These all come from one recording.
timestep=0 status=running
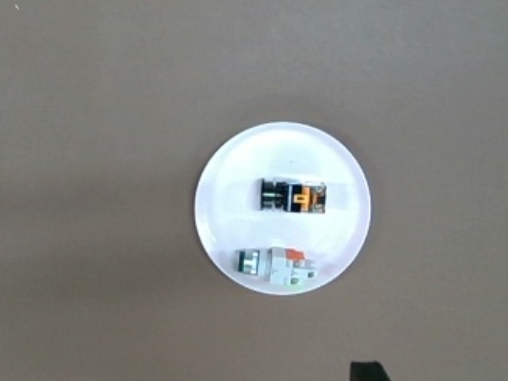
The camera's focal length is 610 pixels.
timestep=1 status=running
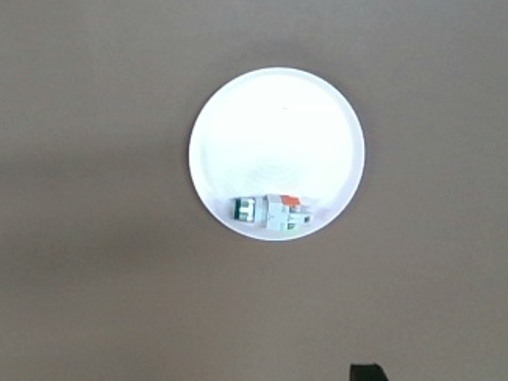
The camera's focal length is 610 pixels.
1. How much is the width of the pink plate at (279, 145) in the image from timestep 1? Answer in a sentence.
It's about 7.4 inches across.
